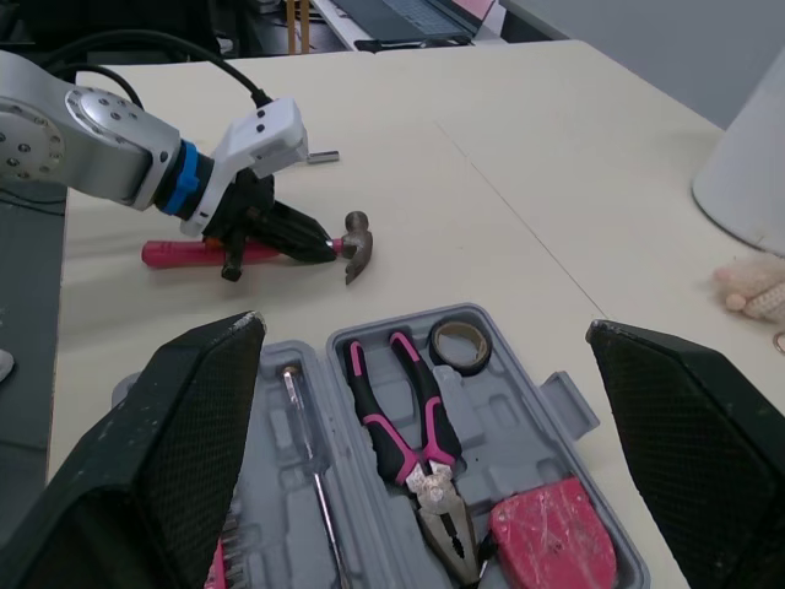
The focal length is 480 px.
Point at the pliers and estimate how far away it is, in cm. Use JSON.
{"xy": [423, 473], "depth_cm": 26.9}
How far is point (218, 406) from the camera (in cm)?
7.6
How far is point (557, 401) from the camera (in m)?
0.292
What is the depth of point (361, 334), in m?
0.325
